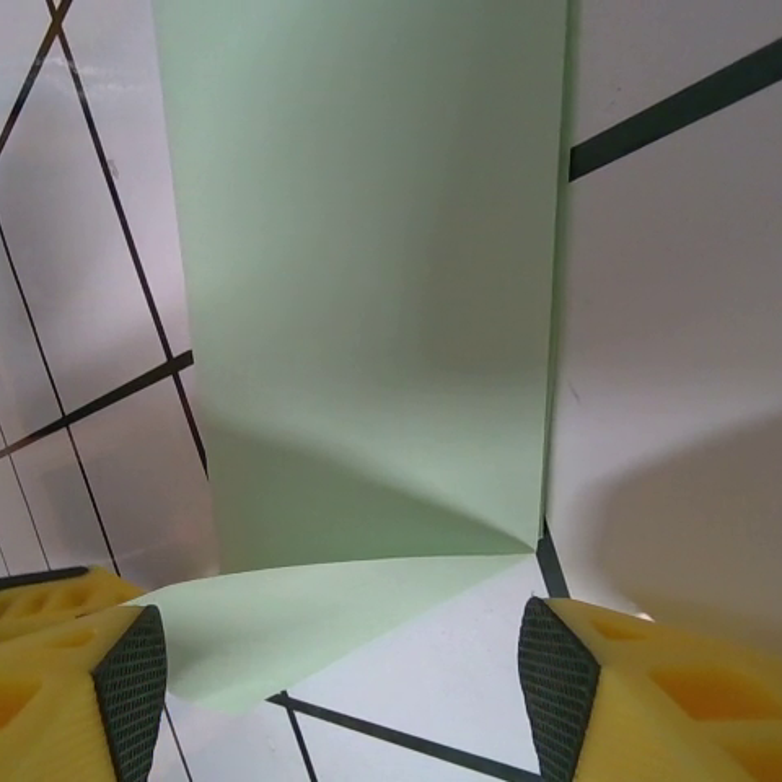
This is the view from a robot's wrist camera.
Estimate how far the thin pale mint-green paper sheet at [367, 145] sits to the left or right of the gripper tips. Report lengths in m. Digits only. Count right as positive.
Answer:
0.004
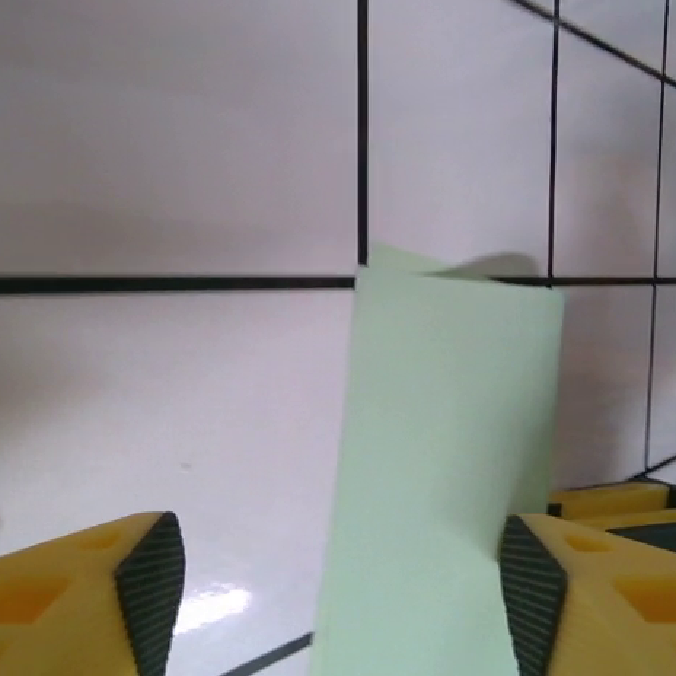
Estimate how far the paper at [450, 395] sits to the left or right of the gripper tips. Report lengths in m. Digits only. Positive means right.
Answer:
0.037
